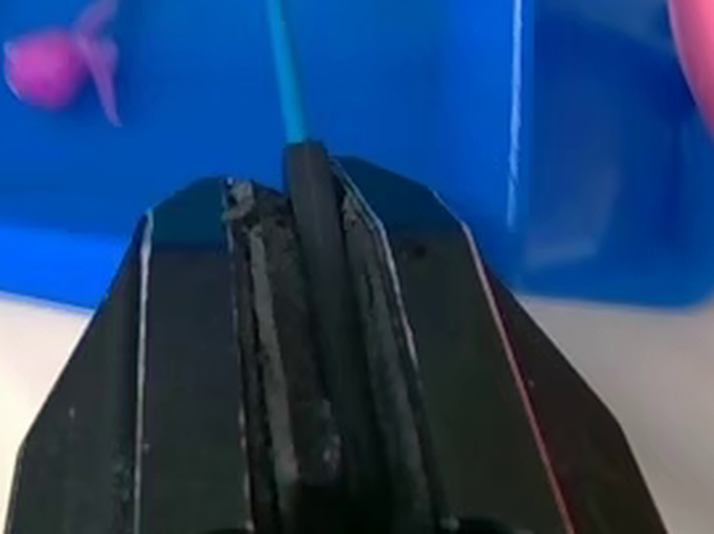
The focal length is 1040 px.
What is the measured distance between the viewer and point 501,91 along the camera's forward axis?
10.4cm

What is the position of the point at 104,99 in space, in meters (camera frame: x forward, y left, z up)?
(0.217, 0.054, 0.036)

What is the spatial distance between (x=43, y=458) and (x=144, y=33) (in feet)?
0.535

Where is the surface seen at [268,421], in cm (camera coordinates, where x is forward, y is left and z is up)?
(6.4, 0.5, -0.9)

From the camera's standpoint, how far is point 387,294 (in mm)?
71

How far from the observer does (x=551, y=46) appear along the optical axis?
10.9 cm

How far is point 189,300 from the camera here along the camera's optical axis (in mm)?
69

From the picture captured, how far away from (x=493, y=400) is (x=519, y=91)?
1.82 inches

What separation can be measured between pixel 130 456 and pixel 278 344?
0.039ft

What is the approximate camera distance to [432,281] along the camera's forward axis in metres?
0.071

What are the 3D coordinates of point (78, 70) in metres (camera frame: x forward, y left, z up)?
(0.220, 0.061, 0.043)

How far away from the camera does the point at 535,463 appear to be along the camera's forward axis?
0.208 feet

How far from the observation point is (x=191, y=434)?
0.061 metres

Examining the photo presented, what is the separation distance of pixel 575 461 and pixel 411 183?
0.028 m

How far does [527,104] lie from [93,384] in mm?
56

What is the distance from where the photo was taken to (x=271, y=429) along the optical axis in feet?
0.209

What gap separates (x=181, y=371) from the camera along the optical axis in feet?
0.211
